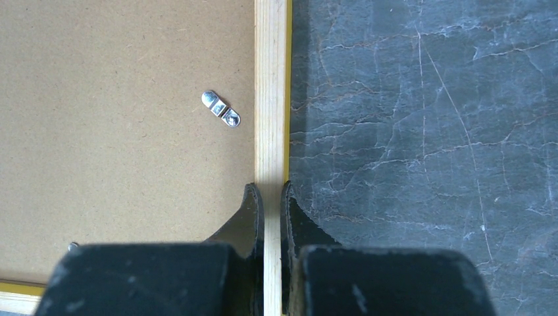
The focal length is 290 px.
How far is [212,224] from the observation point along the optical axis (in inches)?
6.81

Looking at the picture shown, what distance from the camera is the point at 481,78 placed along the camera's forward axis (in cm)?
13.7

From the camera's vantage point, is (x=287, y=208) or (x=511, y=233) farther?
(x=511, y=233)

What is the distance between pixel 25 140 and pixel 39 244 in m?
0.07

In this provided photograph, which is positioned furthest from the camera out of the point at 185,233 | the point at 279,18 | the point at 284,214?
the point at 185,233

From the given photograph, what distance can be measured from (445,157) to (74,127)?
214 millimetres

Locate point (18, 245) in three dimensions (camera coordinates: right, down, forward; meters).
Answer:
(-0.182, 0.060, 0.198)

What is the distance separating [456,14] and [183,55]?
0.453ft

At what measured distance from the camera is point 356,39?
142mm

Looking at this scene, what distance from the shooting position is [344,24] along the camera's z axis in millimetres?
141

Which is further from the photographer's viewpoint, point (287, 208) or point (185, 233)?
point (185, 233)

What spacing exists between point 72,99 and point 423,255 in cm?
20.2

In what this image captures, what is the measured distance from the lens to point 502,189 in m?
0.14

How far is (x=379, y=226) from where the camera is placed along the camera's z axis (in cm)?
15.9

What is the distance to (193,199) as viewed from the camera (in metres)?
0.17

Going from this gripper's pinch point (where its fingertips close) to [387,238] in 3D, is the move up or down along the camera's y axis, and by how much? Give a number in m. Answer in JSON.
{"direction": "down", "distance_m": 0.028}

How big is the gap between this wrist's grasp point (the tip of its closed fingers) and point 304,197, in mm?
21

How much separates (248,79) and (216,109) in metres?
0.02

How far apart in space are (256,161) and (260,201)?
1.03 inches

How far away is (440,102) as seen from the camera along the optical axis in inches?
5.58

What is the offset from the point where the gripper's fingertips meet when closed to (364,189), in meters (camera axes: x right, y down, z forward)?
(0.049, 0.000, 0.006)

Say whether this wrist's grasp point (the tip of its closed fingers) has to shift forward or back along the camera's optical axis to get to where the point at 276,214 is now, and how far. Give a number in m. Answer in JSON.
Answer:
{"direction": "back", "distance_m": 0.049}

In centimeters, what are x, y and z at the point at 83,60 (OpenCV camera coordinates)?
(-11.3, -5.7, 16.4)

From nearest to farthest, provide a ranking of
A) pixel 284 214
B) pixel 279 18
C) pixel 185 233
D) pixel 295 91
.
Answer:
pixel 284 214, pixel 279 18, pixel 295 91, pixel 185 233

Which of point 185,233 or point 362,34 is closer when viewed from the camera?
point 362,34

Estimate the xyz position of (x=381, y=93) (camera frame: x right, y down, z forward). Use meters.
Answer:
(0.053, -0.034, 0.145)

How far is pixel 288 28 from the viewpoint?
0.13 meters
